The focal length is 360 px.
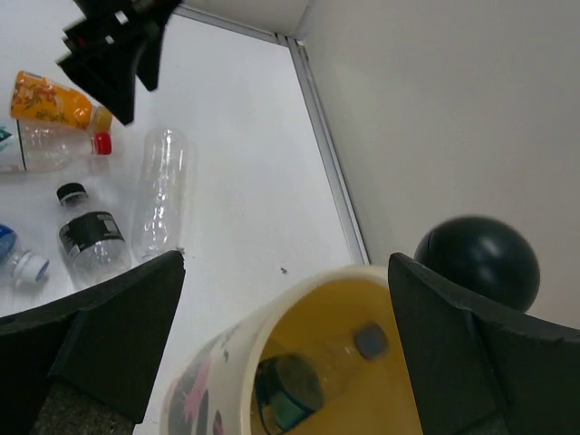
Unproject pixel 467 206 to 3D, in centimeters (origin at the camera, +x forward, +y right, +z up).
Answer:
(51.5, 24.6, 1.3)

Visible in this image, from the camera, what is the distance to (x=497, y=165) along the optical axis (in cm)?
47.6

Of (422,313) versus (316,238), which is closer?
(422,313)

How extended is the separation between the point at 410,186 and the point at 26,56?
63.9 centimetres

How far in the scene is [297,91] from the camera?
0.82 m

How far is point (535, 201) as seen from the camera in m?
0.43

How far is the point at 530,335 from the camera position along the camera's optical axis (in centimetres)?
6.5

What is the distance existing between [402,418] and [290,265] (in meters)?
0.30

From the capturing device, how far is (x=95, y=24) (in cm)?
32.7

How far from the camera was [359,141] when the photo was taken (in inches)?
28.75

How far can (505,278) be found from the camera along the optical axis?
0.20 meters

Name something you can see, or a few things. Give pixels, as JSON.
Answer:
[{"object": "blue cap", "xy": [370, 341]}]

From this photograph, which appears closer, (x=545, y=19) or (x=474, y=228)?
(x=474, y=228)

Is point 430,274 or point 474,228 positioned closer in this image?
point 430,274

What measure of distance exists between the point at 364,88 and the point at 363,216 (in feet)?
0.85

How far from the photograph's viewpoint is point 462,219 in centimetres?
22.6

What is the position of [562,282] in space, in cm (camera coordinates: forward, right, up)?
(40.5, 30.5, -7.8)

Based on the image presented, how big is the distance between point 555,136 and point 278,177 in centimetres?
42.3
